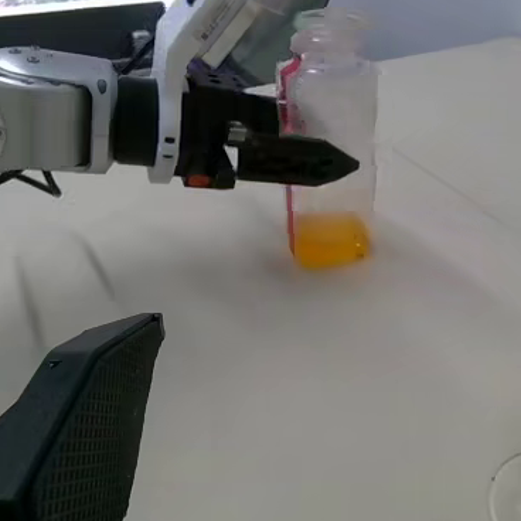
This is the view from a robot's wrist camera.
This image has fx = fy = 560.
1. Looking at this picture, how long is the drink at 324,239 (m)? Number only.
0.056
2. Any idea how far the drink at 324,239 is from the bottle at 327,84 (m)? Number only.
0.108
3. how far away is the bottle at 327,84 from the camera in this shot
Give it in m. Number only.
0.324
